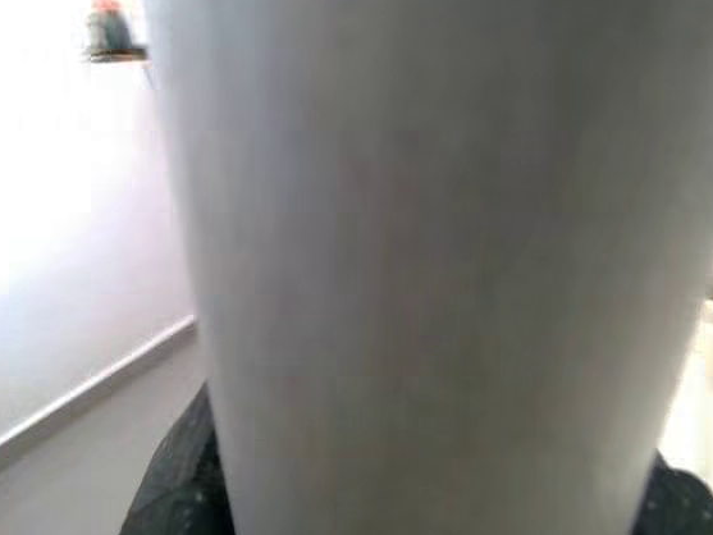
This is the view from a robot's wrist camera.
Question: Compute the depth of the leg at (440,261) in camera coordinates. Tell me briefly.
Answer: Approximately 5.3cm.

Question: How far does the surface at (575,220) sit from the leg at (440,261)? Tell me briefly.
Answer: roughly 1.4cm

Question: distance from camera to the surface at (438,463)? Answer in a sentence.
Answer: I'd say 6.1cm.

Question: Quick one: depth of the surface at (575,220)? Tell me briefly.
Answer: Roughly 5.2cm from the viewpoint.

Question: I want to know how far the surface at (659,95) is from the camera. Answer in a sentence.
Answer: I'd estimate 5.1cm.

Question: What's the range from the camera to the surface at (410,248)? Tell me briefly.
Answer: 5.2cm.

